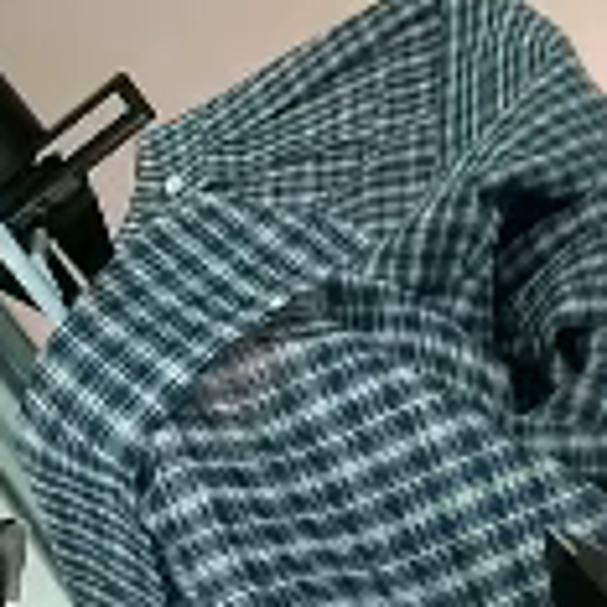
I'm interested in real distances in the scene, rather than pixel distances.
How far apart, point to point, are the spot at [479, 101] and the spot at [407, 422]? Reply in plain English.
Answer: Straight-line distance, the spot at [479, 101] to the spot at [407, 422]: 32.5 cm.
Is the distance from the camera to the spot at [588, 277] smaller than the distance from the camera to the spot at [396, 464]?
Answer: Nope
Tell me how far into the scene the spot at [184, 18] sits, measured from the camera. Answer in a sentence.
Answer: The depth at the spot at [184, 18] is 89.1 cm.
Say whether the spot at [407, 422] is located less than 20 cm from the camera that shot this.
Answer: Nope
